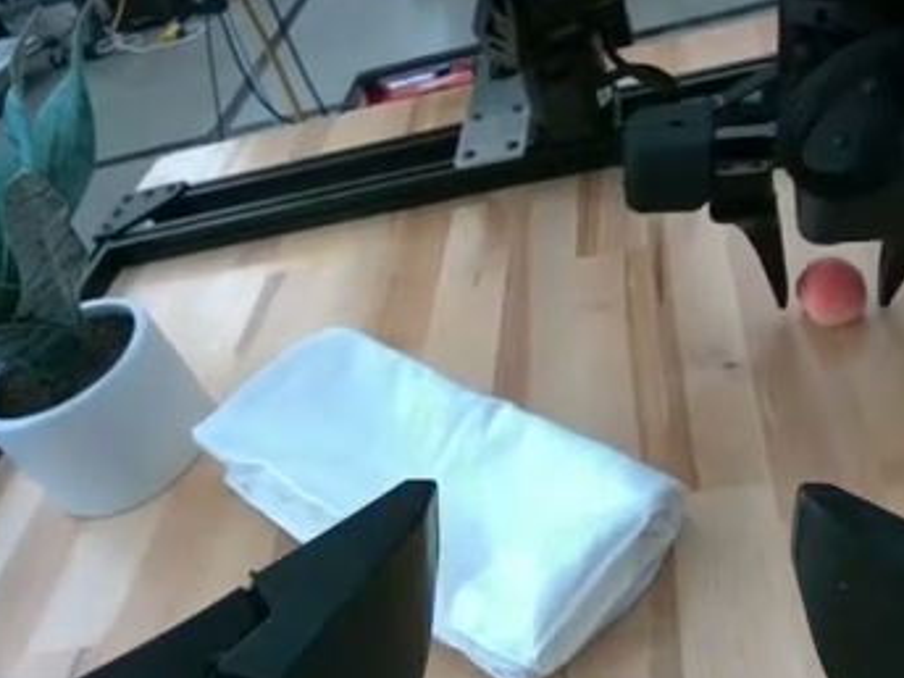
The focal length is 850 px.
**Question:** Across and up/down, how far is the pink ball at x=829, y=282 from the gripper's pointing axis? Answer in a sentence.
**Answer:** Move 126 mm to the right and 45 mm down.

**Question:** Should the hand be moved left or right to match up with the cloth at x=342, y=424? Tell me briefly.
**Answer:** Left.

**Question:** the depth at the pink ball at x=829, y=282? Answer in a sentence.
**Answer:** I'd say 406 mm.

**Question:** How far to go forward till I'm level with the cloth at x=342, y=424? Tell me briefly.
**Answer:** 283 mm.

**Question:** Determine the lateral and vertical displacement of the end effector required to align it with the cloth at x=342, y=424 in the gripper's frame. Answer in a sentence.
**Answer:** In the gripper's frame, pointing the fingers straight at the cloth at x=342, y=424 calls for a shift of 107 mm to the left and 112 mm down.

